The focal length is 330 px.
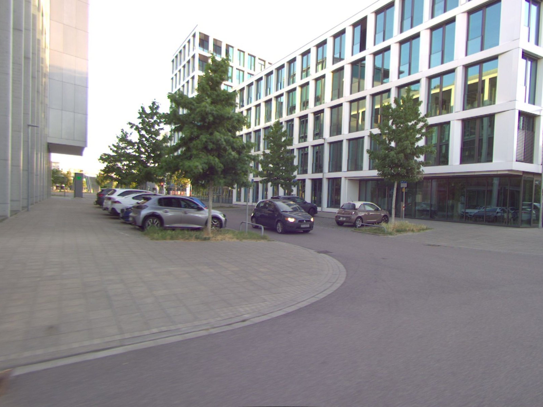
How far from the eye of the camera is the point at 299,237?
1324 cm

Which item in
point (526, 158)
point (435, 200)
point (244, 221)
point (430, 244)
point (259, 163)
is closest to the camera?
point (430, 244)

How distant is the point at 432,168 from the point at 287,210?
1349 cm

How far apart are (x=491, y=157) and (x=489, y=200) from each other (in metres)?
30.6

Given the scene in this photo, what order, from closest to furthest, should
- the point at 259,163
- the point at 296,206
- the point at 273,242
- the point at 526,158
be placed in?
1. the point at 273,242
2. the point at 296,206
3. the point at 526,158
4. the point at 259,163

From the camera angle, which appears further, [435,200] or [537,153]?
[435,200]

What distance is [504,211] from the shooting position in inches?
827

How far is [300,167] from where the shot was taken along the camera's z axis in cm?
3738

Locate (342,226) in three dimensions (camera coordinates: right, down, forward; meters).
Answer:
(4.00, 1.25, 18.43)

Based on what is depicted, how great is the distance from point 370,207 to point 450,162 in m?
7.04

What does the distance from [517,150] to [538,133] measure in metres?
1.96

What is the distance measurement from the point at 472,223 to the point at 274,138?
15.9 metres

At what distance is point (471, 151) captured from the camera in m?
21.4

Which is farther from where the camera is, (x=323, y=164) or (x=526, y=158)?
(x=323, y=164)

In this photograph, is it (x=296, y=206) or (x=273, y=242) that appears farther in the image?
(x=296, y=206)

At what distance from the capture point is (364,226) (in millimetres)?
17700

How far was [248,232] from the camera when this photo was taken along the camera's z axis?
42.2 ft

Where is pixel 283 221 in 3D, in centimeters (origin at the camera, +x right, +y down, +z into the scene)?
(59, 78, 1521)

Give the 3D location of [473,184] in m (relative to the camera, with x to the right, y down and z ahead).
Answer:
(31.53, -2.86, 51.13)

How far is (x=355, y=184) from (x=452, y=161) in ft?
35.0

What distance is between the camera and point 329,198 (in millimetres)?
34211

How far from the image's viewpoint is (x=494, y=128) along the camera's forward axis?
789 inches

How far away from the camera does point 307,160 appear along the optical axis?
35.9m
